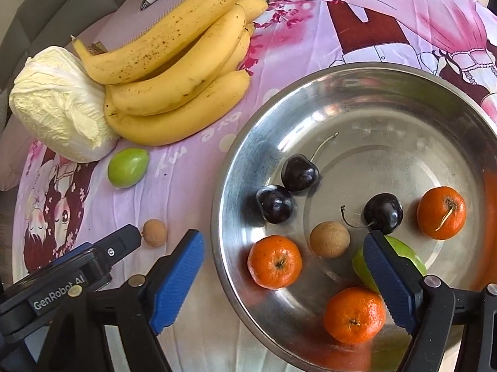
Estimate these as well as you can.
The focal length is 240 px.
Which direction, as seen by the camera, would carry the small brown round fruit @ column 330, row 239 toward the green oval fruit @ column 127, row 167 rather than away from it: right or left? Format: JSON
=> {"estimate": "left"}
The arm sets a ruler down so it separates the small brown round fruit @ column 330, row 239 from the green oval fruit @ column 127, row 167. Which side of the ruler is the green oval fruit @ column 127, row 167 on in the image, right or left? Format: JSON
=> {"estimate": "left"}
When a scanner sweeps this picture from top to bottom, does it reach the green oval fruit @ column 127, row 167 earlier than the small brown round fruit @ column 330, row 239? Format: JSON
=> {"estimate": "yes"}
